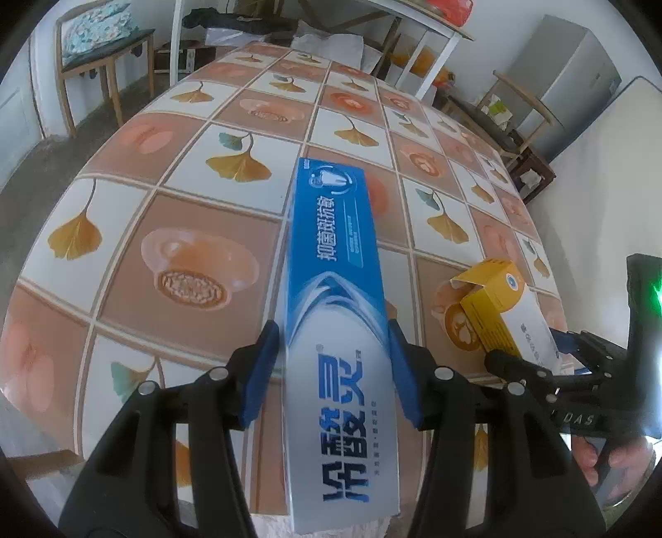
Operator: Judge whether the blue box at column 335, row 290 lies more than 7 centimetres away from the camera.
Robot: yes
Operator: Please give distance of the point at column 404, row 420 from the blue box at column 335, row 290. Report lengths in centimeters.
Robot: 8.9 centimetres
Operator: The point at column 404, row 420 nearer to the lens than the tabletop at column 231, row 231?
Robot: yes
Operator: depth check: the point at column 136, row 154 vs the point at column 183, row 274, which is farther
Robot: the point at column 136, row 154
